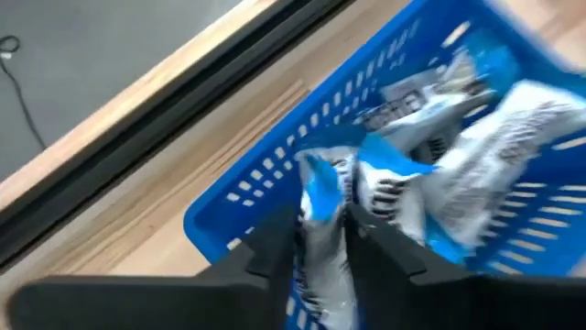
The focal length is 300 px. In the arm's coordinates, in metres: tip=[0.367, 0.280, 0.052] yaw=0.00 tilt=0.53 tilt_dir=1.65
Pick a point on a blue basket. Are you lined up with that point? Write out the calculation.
Blue basket: at (534, 242)
Going straight down, the gripper lands at: (322, 219)
Error right in the picture ~ 0.088 m
Error up in the picture ~ -0.010 m
Picture right, in the arm's axes = (cos(yaw), sin(yaw)) = (cos(0.00), sin(0.00)) = (1.000, 0.000)
Picture up, in the arm's axes = (-sin(yaw), cos(yaw)) = (0.000, 1.000)
Move = error right * picture right + error up * picture up = 0.088 * (1.000, 0.000) + (-0.010) * (0.000, 1.000) = (0.088, -0.010) m
Goal = tip + move = (0.367, 0.280) + (0.088, -0.010) = (0.455, 0.270) m
Distance to move = sqrt(0.088**2 + (-0.010)**2) = 0.089 m
Lined up (within 0.02 m)? 0.089 >= 0.02, so no
